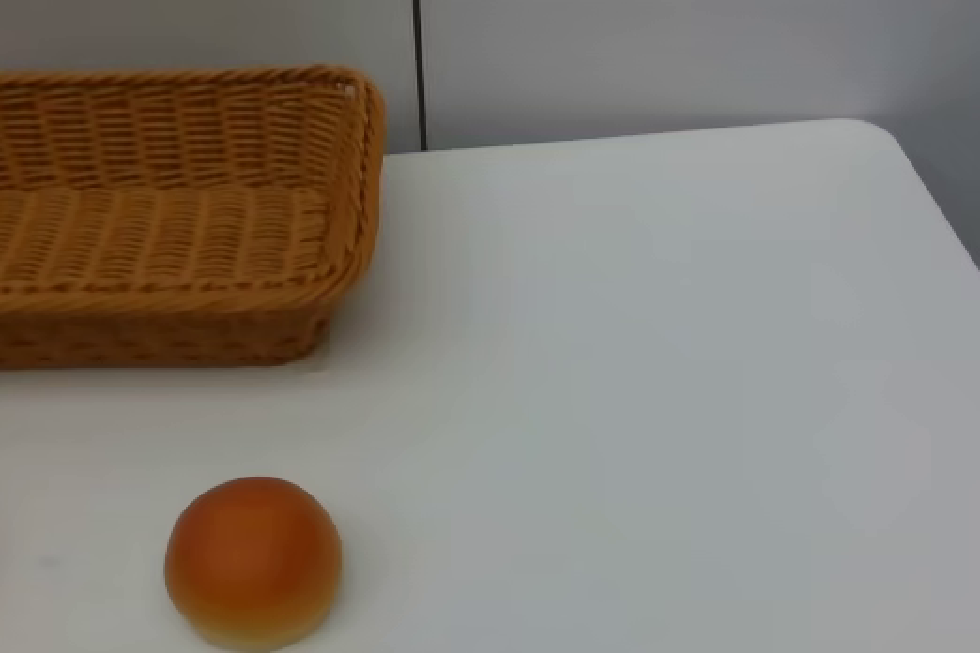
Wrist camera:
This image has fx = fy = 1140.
Can you estimate how wide the peach actually is? around 64 mm
From the tan basket at (113, 338), how far is the peach at (250, 561)? around 167 mm
Who is nearer to the camera, the peach or the tan basket? the peach
